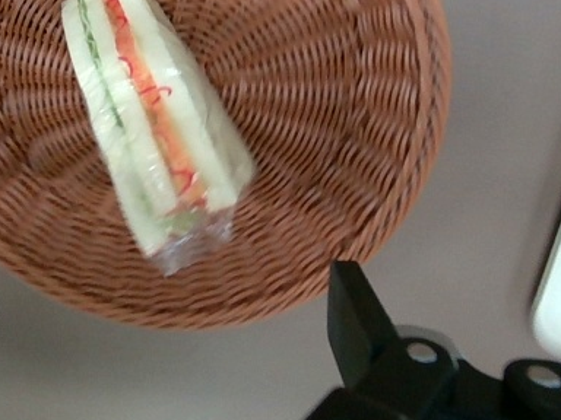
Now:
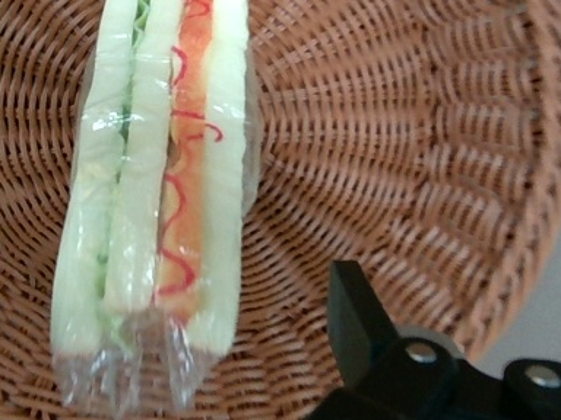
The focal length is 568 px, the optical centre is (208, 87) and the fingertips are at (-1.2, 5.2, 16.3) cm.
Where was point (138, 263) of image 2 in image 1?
[161, 186]
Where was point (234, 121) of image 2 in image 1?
[173, 76]
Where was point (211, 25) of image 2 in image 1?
[130, 29]
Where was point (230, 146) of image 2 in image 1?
[178, 92]
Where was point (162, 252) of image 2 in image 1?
[172, 174]
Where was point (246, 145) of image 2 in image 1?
[186, 86]
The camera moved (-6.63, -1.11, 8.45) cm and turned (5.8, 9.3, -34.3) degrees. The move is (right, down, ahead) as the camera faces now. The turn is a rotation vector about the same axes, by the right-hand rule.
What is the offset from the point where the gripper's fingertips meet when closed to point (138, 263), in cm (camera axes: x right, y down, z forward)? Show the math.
Match in image 1: (161, 186)
Lens distortion: small
With the camera's turn undone = (161, 186) rotated by (-5.8, -9.3, 34.3) degrees = (1, 173)
Disparity in x = 1 - 138 = -137 px
Pixels from centre = 1 - 208 = -207 px
Depth = (focal length * move right - pixels from centre * move ahead) / disparity = (568 * (-6.63) - (-207) * 8.45) / (-137) = (-3765.84 - (-1749.15)) / (-137) = -2016.69 / (-137) = 14.7 cm
Right of the camera = (x - centre x) * depth / focal length = (138 - 208) * 14.7 / 568 = -1.8 cm
Down from the camera = (y - centre y) * depth / focal length = (263 - 87) * 14.7 / 568 = 4.6 cm
Offset = (right, down, depth) - fingertips = (-1.8, 4.6, 14.7) - (-1.2, 5.2, 16.3) = (-0.6, -0.6, -1.6) cm
Would closing now pinch that exact spot? yes
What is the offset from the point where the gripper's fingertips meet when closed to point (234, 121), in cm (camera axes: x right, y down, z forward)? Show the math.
Match in image 1: (173, 76)
Lens distortion: small
With the camera's turn undone = (173, 76) rotated by (-5.8, -9.3, 34.3) degrees = (80, 85)
Disparity in x = 80 - 234 = -154 px
Pixels from centre = 80 - 208 = -128 px
Depth = (focal length * move right - pixels from centre * move ahead) / disparity = (568 * (-6.63) - (-128) * 8.45) / (-154) = (-3765.84 - (-1081.6)) / (-154) = -2684.24 / (-154) = 17.4 cm
Right of the camera = (x - centre x) * depth / focal length = (234 - 208) * 17.4 / 568 = 0.8 cm
Down from the camera = (y - centre y) * depth / focal length = (121 - 87) * 17.4 / 568 = 1.0 cm
Offset = (right, down, depth) - fingertips = (0.8, 1.0, 17.4) - (-1.2, 5.2, 16.3) = (2.0, -4.2, 1.1) cm
Would closing now pinch that exact spot? no
